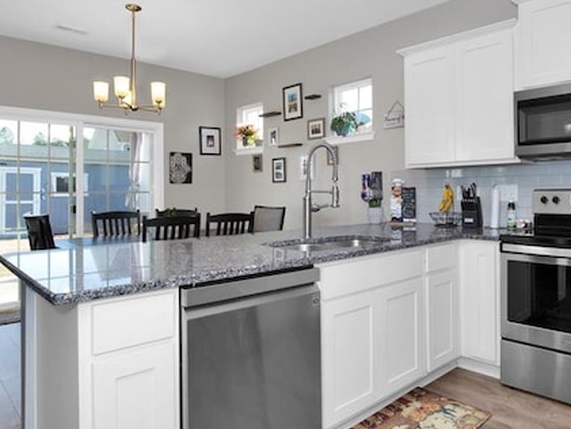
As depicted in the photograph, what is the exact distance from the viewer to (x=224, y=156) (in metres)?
6.09

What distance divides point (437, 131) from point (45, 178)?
157 inches

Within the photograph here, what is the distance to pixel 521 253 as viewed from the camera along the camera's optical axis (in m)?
2.42

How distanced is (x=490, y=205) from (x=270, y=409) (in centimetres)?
221

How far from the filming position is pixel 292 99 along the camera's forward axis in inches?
194

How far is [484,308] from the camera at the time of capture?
265 cm

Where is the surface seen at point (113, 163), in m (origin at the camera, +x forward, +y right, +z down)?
(5.41, -1.93, -0.59)

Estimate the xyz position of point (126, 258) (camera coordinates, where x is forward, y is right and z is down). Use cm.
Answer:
(191, -62, 17)

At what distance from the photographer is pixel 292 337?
1.81 metres

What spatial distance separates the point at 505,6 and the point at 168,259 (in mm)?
2965

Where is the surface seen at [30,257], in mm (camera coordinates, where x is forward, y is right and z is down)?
(1959, -1010, 168)

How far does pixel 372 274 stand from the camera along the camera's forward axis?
215cm

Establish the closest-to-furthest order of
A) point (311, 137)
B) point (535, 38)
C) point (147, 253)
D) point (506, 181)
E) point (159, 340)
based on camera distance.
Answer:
point (159, 340)
point (147, 253)
point (535, 38)
point (506, 181)
point (311, 137)

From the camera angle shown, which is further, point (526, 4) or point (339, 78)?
point (339, 78)

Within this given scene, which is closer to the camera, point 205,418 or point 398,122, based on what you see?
point 205,418

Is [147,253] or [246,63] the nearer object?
[147,253]

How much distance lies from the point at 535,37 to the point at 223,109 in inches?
166

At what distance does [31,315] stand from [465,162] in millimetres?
2570

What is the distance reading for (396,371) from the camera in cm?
231

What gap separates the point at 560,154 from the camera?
2462 millimetres

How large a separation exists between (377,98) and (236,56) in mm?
1867

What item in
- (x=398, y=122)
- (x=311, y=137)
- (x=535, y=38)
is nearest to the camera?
(x=535, y=38)

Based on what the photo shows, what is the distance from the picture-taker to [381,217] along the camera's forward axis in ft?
12.8
